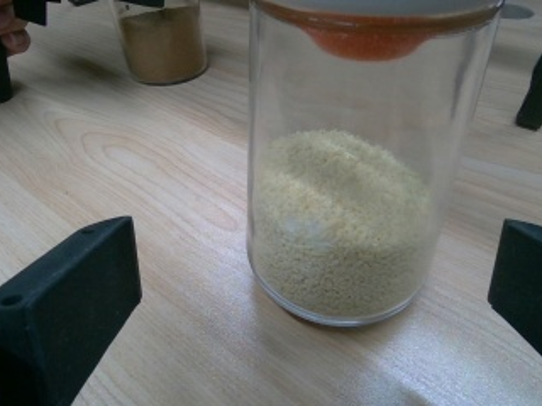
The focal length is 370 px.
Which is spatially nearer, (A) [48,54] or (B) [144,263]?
(B) [144,263]

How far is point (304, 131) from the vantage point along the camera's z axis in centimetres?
11.6

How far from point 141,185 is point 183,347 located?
0.416 feet

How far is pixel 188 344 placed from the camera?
17.2 centimetres

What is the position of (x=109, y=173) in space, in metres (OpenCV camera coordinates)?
(-0.116, -0.021, 0.266)

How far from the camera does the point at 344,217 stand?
0.128 metres

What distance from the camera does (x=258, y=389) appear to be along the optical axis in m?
0.157

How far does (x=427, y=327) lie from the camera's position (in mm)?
176

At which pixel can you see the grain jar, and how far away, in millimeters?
(361, 159), 116 millimeters

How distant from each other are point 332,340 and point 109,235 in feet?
0.412

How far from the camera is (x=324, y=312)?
16.0cm

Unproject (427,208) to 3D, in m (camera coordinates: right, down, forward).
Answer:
(0.058, 0.002, 0.135)

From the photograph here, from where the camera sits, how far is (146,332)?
176 mm

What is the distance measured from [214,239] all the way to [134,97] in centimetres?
20.5

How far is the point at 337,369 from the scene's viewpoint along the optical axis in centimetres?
16.3

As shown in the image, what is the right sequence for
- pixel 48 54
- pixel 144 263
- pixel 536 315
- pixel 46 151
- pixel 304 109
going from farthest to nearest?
1. pixel 48 54
2. pixel 46 151
3. pixel 144 263
4. pixel 304 109
5. pixel 536 315

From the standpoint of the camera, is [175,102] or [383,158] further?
[175,102]

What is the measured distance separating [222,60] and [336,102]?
34.9 centimetres
